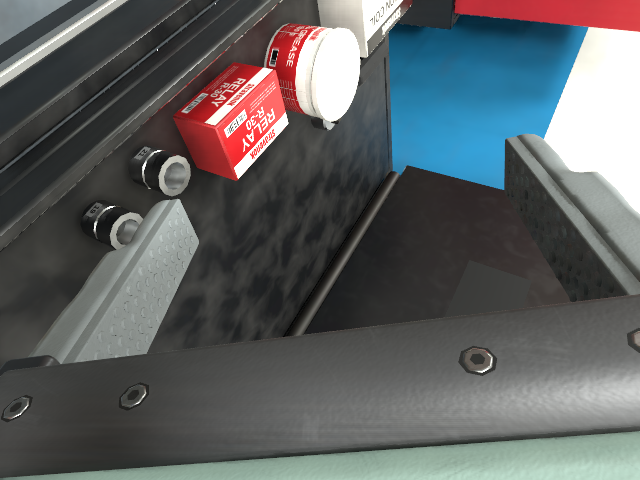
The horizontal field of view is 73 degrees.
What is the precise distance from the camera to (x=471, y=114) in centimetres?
115.6

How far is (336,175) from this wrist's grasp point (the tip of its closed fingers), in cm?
55.0

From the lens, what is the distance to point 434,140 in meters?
1.117

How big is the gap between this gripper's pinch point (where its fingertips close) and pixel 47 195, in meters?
0.212

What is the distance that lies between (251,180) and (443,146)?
2.409ft

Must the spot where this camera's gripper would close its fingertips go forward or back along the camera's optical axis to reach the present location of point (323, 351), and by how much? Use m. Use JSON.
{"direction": "back", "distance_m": 0.087}

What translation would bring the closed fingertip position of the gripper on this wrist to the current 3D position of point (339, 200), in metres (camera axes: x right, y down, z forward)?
(0.027, -0.051, 0.584)

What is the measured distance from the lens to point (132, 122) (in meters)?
0.306

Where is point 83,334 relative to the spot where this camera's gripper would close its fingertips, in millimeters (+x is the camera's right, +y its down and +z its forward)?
(-62, 38, -49)

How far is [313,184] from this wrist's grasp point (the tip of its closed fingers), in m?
0.489

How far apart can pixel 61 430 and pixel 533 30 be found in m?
1.613

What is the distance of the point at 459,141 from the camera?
110.1 centimetres

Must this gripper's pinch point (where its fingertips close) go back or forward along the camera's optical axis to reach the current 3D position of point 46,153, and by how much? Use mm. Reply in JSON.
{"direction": "forward", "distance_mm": 142}

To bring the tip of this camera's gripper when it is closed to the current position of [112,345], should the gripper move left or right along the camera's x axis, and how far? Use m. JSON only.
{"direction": "left", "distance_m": 0.057}

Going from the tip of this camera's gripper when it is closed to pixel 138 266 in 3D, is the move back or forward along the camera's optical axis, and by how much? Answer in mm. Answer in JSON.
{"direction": "back", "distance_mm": 27}

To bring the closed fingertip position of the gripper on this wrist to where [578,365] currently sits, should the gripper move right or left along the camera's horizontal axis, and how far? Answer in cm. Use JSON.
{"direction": "right", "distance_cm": 2.6}

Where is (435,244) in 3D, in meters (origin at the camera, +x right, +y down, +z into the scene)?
(0.204, 0.008, 0.766)

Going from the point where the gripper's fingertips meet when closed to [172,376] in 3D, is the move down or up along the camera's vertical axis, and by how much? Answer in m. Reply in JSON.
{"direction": "down", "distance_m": 0.037}

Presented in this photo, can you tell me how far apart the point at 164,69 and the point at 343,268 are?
0.495 metres

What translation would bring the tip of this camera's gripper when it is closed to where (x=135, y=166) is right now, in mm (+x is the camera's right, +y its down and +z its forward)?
(-152, -42, 193)
